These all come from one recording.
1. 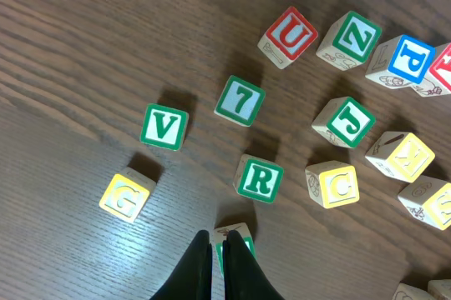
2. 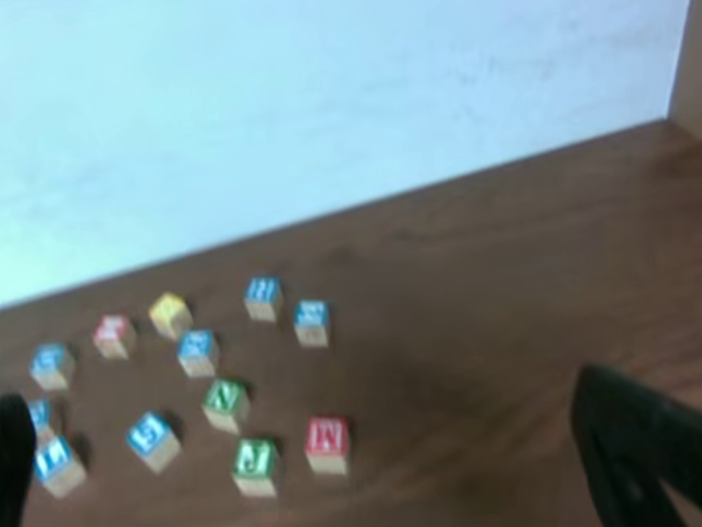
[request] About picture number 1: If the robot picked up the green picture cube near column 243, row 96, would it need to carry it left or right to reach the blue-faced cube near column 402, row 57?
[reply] right
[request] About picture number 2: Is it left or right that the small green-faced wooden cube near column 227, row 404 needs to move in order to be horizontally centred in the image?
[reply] right
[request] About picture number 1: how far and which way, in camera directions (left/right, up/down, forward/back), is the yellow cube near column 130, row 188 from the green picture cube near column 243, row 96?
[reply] left 8.5 cm, then down 6.9 cm, then forward 0.3 cm
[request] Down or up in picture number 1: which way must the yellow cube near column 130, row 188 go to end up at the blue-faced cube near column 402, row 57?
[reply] up
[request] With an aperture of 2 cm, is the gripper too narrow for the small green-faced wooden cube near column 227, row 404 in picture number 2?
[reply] yes
